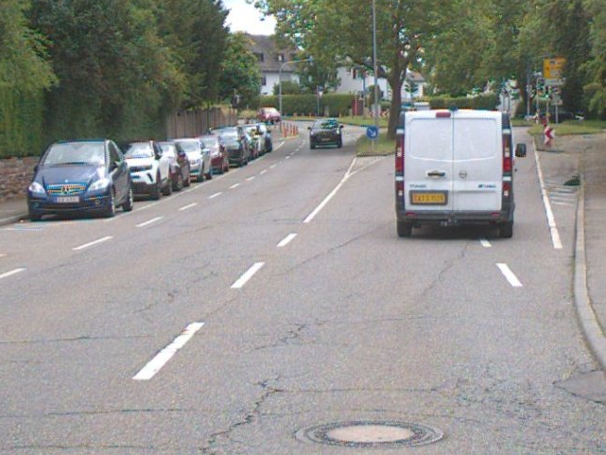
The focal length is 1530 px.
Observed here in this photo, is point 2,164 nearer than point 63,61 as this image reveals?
Yes

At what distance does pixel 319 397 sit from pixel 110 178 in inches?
933

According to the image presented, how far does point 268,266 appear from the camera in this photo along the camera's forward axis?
17738 millimetres

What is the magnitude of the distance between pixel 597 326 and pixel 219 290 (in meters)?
4.26

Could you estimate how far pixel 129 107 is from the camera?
53.6m

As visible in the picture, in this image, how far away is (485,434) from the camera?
7810 mm

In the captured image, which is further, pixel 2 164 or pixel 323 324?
pixel 2 164

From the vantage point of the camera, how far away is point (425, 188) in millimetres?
22968

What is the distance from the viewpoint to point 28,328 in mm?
11846

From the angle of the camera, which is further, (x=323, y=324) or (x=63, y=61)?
(x=63, y=61)

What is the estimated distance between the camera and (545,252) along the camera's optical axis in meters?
20.7

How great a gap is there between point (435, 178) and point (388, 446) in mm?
15770

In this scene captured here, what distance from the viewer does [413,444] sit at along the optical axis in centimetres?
746

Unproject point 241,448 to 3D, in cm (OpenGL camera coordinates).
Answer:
(-29, -101, -744)

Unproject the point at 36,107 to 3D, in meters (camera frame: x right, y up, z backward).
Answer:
(-7.16, 3.08, -41.41)

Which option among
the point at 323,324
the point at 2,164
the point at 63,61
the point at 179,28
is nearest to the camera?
the point at 323,324

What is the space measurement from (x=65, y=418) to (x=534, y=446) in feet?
7.84

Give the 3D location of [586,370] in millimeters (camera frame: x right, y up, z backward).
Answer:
(1907, -911, -10219)

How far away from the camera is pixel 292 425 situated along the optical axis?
7.99m

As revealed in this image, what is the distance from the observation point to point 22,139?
132ft

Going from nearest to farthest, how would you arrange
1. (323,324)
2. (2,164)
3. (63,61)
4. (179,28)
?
(323,324) → (2,164) → (63,61) → (179,28)

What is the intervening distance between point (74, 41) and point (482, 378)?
112ft

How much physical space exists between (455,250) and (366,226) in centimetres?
591
